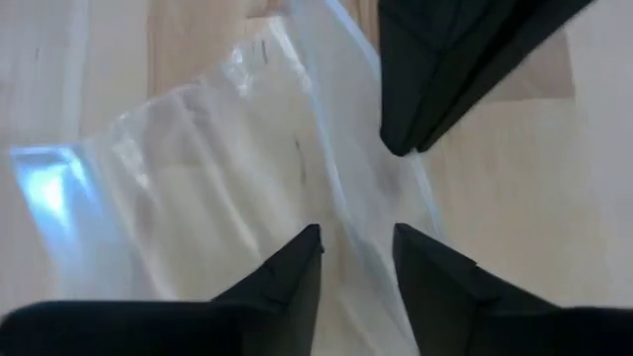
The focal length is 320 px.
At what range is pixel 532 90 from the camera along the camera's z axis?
16.2 cm

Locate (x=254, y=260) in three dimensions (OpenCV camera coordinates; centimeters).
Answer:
(-3.2, 3.9, 15.6)

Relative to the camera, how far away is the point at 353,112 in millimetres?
165

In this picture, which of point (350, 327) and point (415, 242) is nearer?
point (415, 242)

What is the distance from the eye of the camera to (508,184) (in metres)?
0.156

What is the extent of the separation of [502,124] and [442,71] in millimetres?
111

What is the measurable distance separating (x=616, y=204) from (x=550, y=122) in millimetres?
49

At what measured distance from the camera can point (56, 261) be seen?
0.526 feet

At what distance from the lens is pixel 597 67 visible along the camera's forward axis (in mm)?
162

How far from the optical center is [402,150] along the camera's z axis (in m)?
0.096

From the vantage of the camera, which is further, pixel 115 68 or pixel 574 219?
pixel 115 68

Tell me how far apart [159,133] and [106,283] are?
0.262ft

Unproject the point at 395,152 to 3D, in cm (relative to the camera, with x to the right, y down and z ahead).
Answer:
(2.3, -0.9, 9.9)

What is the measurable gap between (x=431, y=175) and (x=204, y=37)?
14.3cm

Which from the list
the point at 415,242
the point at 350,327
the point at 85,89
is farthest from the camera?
the point at 85,89

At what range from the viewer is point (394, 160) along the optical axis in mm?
160

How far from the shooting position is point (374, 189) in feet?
0.520
